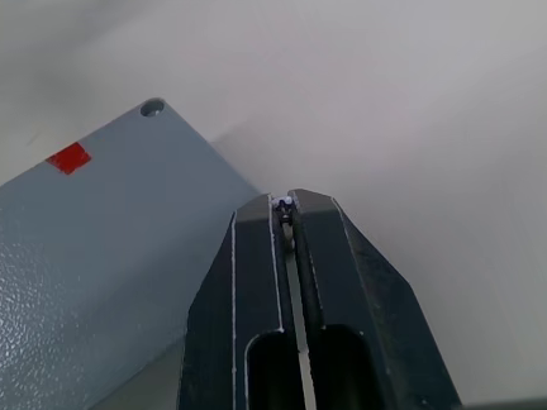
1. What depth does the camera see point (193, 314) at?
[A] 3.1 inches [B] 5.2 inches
A
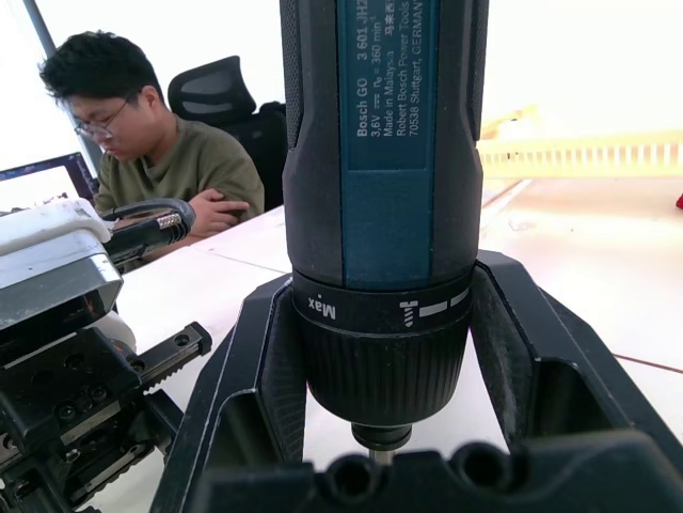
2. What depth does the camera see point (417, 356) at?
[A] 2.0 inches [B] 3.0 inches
B
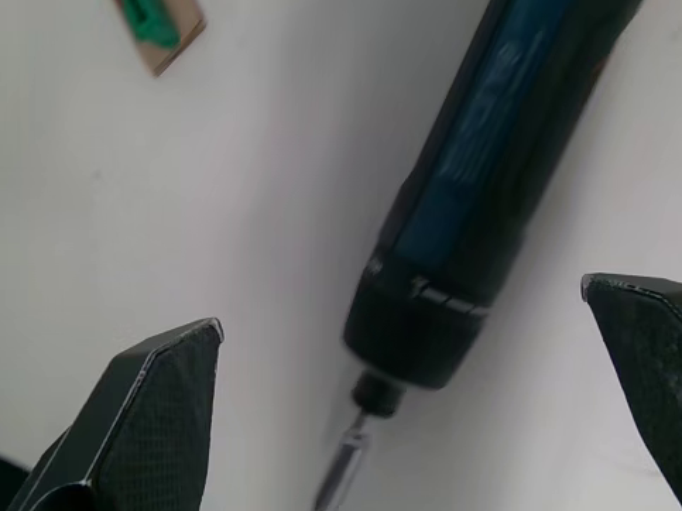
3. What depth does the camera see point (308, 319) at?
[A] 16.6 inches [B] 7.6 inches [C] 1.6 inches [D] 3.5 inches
B
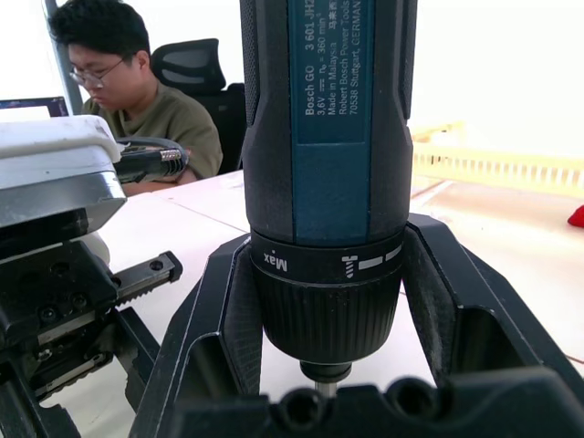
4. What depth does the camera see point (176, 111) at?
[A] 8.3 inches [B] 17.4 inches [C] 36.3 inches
C
